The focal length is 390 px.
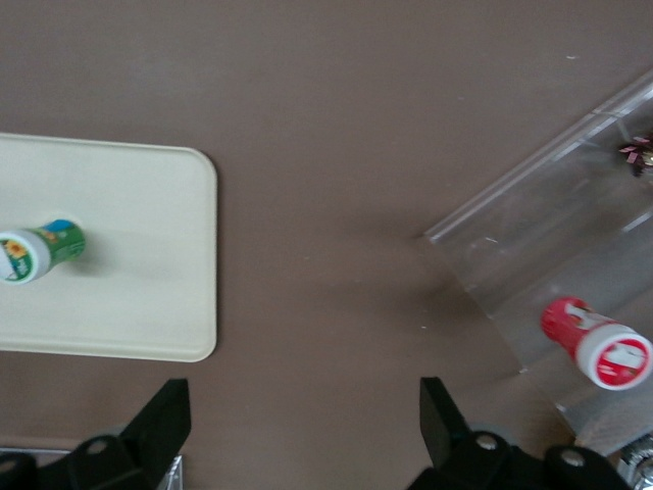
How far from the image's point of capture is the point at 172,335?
0.500 m

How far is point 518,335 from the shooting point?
1.671 ft

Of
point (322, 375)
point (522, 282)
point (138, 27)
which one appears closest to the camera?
point (138, 27)

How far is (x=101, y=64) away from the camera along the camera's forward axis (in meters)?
0.419

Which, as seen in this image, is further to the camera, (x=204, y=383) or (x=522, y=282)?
(x=204, y=383)

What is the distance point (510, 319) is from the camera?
503 mm

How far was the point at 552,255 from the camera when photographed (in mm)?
481

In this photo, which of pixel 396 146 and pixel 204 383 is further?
pixel 204 383

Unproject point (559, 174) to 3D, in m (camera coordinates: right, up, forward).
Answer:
(0.267, 0.084, 0.456)

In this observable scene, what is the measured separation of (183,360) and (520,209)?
459mm

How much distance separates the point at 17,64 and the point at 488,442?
55.0cm

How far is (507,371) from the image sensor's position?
0.523m

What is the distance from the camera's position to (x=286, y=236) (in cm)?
47.2

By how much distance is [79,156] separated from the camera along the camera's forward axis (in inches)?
17.37

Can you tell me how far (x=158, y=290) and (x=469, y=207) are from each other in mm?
391

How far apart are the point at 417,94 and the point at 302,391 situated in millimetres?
399

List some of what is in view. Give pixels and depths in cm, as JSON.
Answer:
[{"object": "red-lidded bottle", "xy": [596, 346], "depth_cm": 32.5}, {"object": "tray", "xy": [153, 306], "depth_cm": 49.0}]

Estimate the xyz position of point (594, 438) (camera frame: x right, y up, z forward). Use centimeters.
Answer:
(25.8, -18.9, 38.2)
